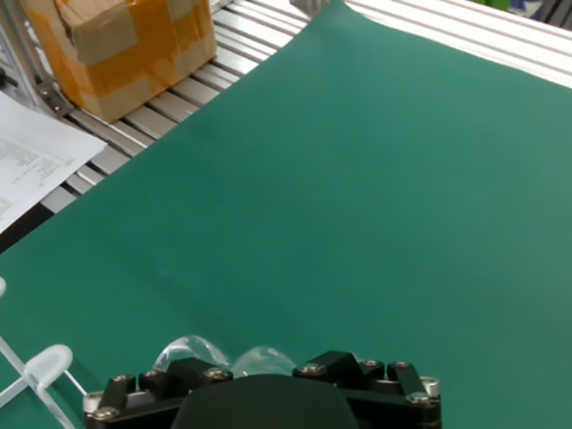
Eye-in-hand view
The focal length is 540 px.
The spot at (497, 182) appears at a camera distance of 58.9 centimeters.
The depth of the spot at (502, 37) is 75.7 centimeters.
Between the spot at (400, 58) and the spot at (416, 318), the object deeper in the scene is the spot at (400, 58).
